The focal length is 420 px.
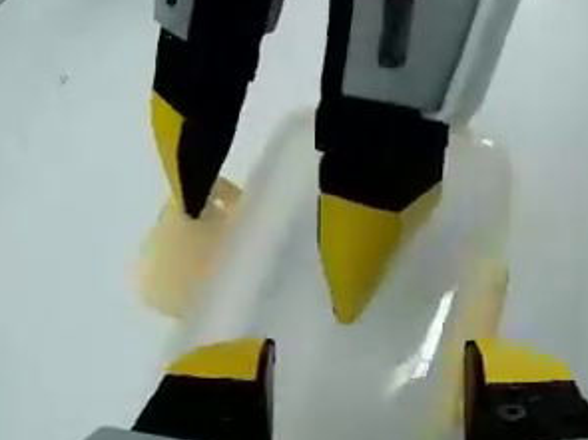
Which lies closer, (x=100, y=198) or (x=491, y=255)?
(x=491, y=255)

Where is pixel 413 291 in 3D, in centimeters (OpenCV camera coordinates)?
(6.1, 3.9, 21.3)

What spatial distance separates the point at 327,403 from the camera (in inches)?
7.98

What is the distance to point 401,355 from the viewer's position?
0.661 ft

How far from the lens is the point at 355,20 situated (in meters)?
0.075

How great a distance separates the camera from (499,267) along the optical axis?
8.00 inches

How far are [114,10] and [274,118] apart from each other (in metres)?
0.332

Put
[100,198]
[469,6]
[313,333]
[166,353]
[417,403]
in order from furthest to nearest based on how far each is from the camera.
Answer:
[100,198] → [166,353] → [313,333] → [417,403] → [469,6]

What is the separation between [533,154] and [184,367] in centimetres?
22.3

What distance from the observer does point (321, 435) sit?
19.6cm

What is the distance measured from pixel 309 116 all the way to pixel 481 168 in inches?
4.72

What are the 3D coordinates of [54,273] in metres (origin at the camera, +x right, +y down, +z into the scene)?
(-0.190, 0.049, 0.295)

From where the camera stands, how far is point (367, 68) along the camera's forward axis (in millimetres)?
78

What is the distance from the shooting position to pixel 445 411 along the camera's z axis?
183mm

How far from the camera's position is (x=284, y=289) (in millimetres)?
236

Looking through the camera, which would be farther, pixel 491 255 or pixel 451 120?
pixel 491 255

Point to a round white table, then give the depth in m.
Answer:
(40, 172), 0.355 m
